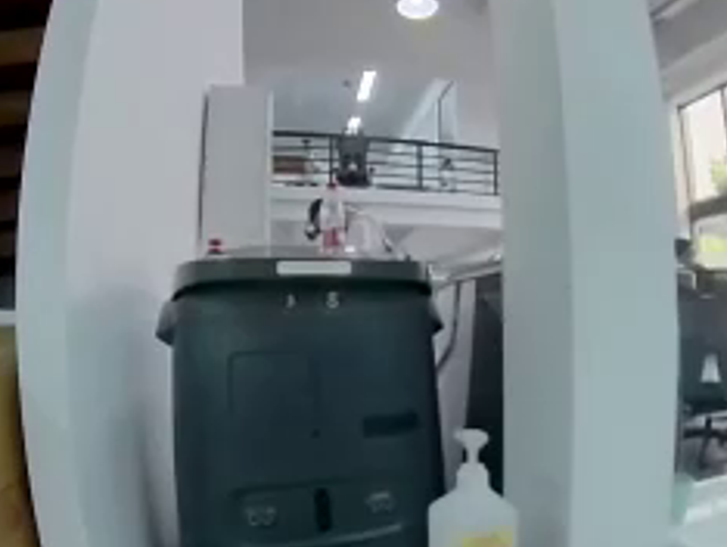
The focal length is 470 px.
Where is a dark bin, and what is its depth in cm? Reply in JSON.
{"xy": [302, 421], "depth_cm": 85.9}
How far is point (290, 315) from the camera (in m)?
0.85
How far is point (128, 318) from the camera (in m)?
0.96
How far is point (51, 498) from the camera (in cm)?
64.9
